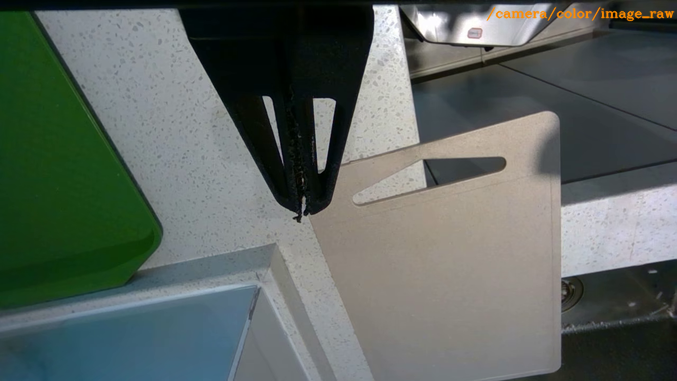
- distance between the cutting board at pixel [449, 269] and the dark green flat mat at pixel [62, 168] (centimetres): 41.9
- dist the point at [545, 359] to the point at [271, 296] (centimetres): 39.9
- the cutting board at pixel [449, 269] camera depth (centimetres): 38.3
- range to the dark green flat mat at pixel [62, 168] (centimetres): 33.6
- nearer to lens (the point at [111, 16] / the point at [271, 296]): point at [111, 16]
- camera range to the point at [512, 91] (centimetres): 74.7
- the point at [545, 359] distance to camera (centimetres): 46.5
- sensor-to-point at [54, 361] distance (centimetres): 32.4
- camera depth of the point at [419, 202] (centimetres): 34.1
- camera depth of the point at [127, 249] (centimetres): 37.3
